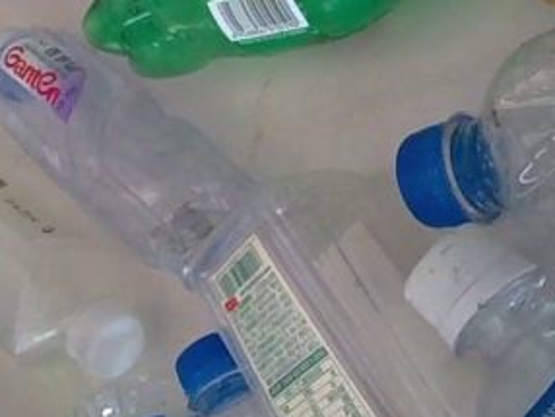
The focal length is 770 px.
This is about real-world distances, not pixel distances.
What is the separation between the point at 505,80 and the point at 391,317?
70 millimetres

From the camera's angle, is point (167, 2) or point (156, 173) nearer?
point (167, 2)

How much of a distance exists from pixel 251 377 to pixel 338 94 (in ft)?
0.353

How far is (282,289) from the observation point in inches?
8.86

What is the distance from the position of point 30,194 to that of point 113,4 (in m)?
0.170

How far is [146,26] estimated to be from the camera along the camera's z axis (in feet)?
0.868

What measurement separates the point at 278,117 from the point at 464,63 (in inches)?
3.06

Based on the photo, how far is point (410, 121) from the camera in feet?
0.865

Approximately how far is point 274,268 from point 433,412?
5.8cm

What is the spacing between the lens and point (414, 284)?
0.216 m

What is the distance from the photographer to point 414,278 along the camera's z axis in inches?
8.49

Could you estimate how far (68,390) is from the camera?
0.397 meters

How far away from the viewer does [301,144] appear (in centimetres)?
29.3

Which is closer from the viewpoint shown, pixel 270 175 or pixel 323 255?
pixel 323 255

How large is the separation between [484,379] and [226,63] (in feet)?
0.548

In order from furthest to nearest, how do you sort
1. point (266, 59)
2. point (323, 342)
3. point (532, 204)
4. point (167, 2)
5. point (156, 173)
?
1. point (266, 59)
2. point (156, 173)
3. point (167, 2)
4. point (323, 342)
5. point (532, 204)

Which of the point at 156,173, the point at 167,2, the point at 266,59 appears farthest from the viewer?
the point at 266,59

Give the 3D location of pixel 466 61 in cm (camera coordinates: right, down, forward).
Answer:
(6.0, -4.7, 25.0)

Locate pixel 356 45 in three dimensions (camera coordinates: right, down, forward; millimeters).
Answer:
(28, -59, 275)

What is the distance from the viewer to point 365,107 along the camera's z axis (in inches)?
10.79

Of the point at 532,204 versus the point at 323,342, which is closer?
the point at 532,204

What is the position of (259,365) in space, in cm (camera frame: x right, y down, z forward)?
(-0.6, 4.7, 23.3)

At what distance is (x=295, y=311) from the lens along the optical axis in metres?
0.222
